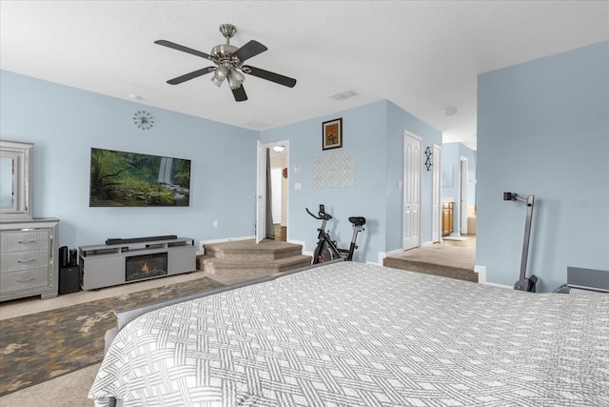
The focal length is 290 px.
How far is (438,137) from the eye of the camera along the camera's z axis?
585 centimetres

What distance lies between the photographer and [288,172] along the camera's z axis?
5.56 meters

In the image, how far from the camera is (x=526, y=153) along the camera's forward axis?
3105 millimetres

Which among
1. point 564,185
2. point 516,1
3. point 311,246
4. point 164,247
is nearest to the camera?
point 516,1

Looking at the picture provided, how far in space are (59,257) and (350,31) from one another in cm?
413

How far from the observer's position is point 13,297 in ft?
10.3

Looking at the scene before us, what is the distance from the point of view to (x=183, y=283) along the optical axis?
3.98 metres

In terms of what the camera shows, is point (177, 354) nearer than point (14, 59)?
Yes

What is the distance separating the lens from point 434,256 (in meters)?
4.29

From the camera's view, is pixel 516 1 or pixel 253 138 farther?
pixel 253 138

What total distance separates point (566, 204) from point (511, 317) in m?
2.51

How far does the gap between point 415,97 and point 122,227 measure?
4666 mm

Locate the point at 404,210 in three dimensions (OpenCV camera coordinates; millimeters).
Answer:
(1646, 109, 4723)

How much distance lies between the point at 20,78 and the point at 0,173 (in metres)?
1.18

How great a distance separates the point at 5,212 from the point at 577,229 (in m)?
6.08

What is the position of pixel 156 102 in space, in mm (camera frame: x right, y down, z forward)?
(-2243, -1529, 4367)

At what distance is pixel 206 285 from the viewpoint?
153 inches

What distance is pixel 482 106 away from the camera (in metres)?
3.37

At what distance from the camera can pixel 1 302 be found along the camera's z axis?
3.19m

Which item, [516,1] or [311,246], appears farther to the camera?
[311,246]

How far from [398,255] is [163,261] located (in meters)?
3.51

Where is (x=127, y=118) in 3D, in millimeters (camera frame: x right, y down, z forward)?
(-2647, -1263, 4297)

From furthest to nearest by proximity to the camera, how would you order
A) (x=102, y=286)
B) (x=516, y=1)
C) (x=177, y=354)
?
1. (x=102, y=286)
2. (x=516, y=1)
3. (x=177, y=354)
